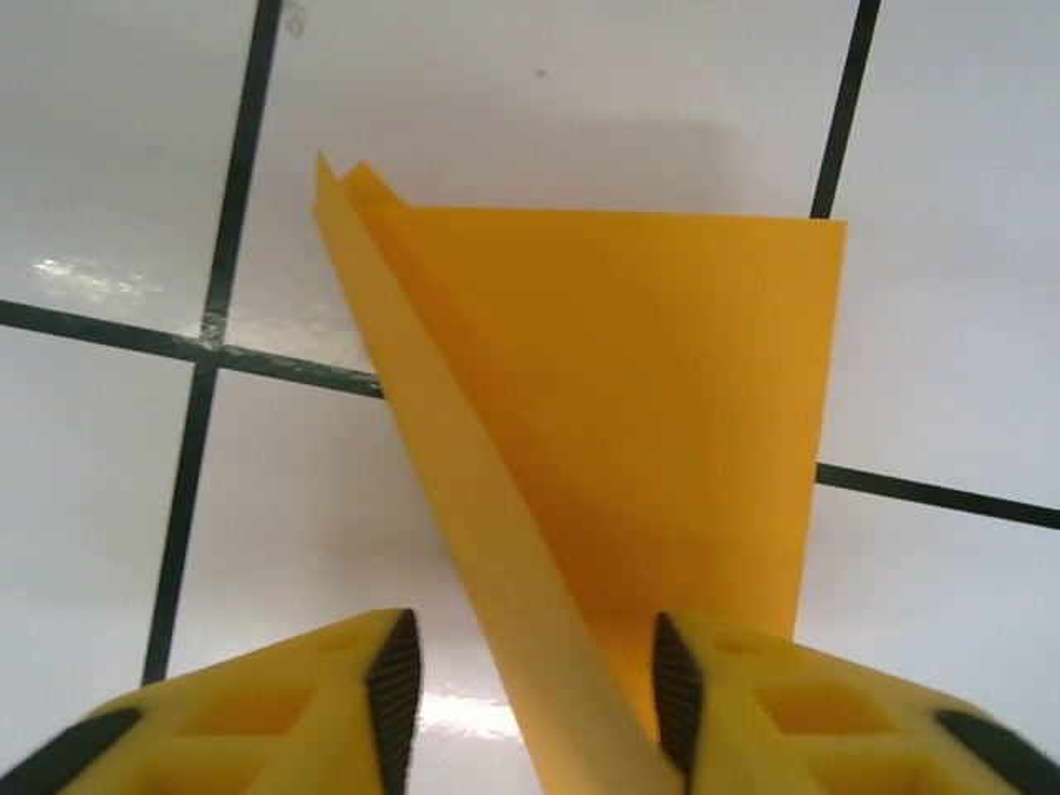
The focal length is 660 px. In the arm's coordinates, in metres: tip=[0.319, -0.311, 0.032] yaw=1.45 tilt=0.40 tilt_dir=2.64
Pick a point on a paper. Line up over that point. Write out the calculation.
Paper: pixel (663, 381)
Where the gripper would land: (513, 576)
Gap right in the picture ≈ 0.025 m
Gap up in the picture ≈ 0.036 m
Picture right, in the arm's axes = (cos(yaw), sin(yaw)) = (cos(1.45), sin(1.45)) = (0.121, 0.993)
Picture up, in the arm's axes = (-sin(yaw), cos(yaw)) = (-0.993, 0.121)
Move = gap right × picture right + gap up × picture up = 0.025 × (0.121, 0.993) + 0.036 × (-0.993, 0.121) = (-0.033, 0.029) m
New position = tip + move = (0.319, -0.311) + (-0.033, 0.029) = (0.286, -0.282) m
Length of the move = √((-0.033)² + 0.029²) = 0.044 m
Lined up before moving (within 0.02 m)? 0.044 ≥ 0.02, so no
